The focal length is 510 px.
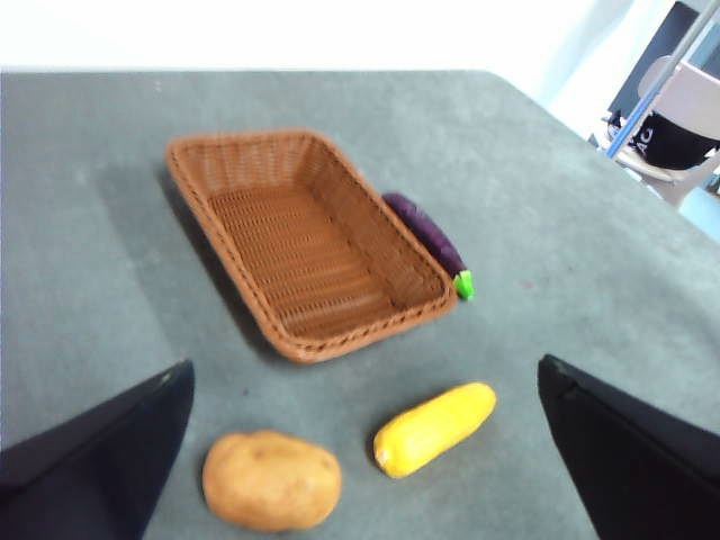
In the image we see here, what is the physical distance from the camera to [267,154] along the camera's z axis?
1.955 feet

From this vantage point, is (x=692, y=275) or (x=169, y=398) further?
(x=692, y=275)

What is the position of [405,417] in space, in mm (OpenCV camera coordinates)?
(30, 117, 408)

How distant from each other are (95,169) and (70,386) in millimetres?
272

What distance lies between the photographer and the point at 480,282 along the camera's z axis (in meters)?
0.613

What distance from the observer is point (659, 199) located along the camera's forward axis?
0.934m

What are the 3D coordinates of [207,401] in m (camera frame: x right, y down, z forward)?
(-0.128, 0.103, 0.407)

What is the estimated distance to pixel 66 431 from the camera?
3.61 inches

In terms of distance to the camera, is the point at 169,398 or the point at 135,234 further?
the point at 135,234

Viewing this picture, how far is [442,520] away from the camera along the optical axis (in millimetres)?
396

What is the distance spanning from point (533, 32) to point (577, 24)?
14.0 centimetres

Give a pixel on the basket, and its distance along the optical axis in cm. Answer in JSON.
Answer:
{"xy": [371, 326], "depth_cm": 43.2}

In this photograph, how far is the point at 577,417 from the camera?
4.42 inches

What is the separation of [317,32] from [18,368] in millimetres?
672

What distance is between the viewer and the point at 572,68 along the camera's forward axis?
1.291 m

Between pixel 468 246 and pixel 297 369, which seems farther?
pixel 468 246

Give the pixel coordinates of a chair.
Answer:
(682, 99)

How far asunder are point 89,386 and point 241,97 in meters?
0.502

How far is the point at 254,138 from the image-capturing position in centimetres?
57.5
